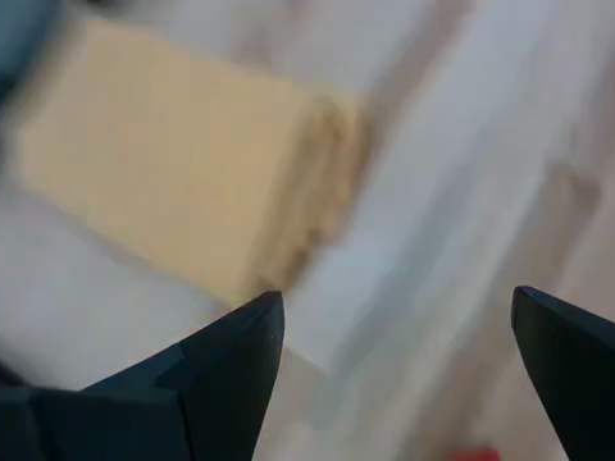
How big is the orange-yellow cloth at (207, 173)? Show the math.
Actual span ≈ 20.0 cm
Edge pixels: (26, 112), (341, 219)
Apparent span = √((341 − 26)² + (219 − 112)²) = 333 px
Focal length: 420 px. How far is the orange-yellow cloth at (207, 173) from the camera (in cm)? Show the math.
Distance from the camera = focal length × actual span ÷ apparent span = 420 × 20.0 ÷ 333 = 25.2 cm
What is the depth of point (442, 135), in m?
0.268
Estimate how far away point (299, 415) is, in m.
0.242
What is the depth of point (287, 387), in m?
0.246
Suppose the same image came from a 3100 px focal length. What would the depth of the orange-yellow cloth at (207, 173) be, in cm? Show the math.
Distance from the camera = focal length × actual span ÷ apparent span = 3100 × 20.0 ÷ 333 = 186.2 cm
